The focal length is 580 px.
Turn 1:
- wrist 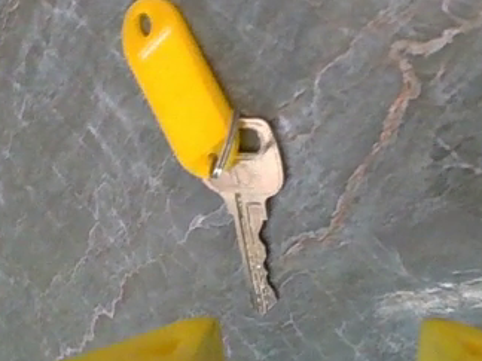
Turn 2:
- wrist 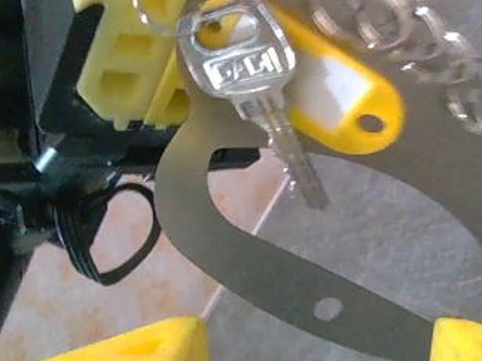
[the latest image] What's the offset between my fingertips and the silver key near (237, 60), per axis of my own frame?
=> left 0.7 inches, up 1.2 inches and forward 2.0 inches
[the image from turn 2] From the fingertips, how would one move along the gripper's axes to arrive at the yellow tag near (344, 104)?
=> right 0.2 inches, up 0.7 inches and forward 2.1 inches
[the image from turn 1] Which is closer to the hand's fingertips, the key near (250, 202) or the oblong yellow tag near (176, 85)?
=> the key
